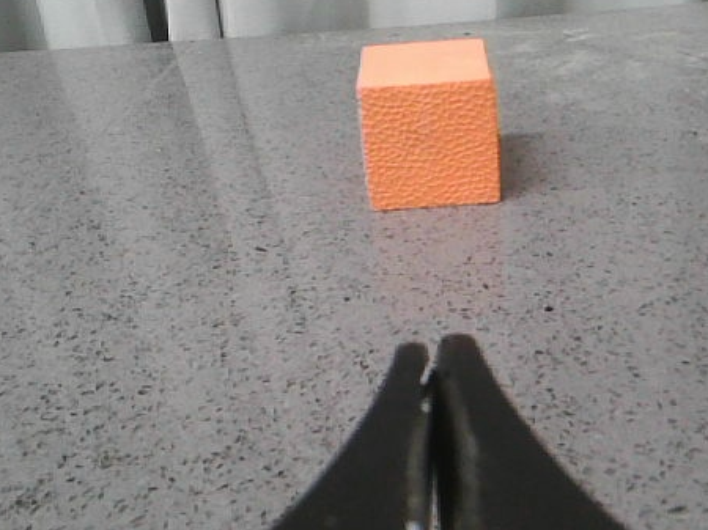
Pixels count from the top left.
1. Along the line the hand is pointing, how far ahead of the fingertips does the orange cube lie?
222mm.
